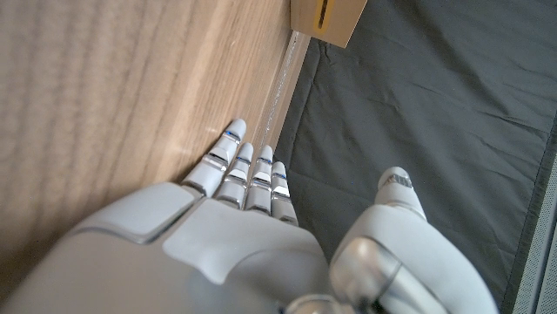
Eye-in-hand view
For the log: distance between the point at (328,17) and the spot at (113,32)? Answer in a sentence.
Measured point to point, the point at (328,17) and the spot at (113,32) are 25.9 cm apart.

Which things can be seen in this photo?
A robotic hand, a wood-grain surface, dark fabric

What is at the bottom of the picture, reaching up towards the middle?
It is a pale grey and white robotic hand.

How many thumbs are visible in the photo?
One thumb

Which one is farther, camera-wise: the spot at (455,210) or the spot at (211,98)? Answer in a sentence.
Between the spot at (455,210) and the spot at (211,98), the greater distance from the camera belongs to the spot at (455,210).

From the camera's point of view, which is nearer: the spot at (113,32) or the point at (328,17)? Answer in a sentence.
Looking at the spot at (113,32) and the point at (328,17), what sits nearer the lens is the spot at (113,32).

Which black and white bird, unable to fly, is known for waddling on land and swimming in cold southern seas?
The penguin is the flightless bird that waddles on land and swims in cold southern seas.

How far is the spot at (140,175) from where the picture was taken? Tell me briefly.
The scene depth at the spot at (140,175) is 9.1 cm.

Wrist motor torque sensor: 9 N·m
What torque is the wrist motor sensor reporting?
The wrist motor sensor is reporting 9 N·m.

